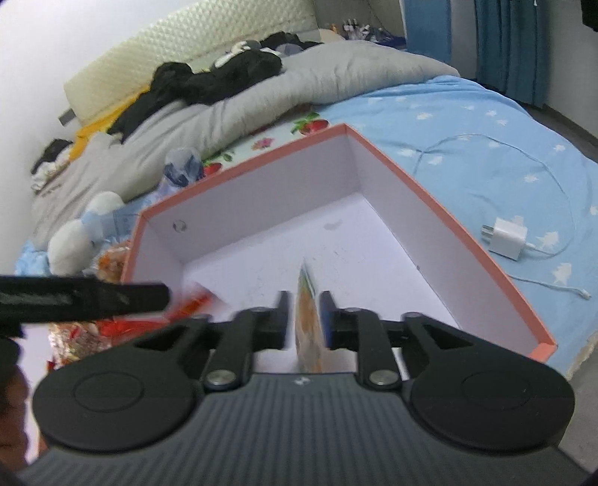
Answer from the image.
Between pixel 282,195 and pixel 242,158, the lens is nearest to pixel 282,195.
Relative to pixel 347,248, pixel 350,116 is further back by 23.9cm.
The picture puts pixel 88,82 at a depth of 126.4cm.
The depth of pixel 221,352 is 6.7cm.
The vector from pixel 242,158 to pixel 282,195 has a length of 25.9cm.
The depth of pixel 382,172 is 29.1cm.
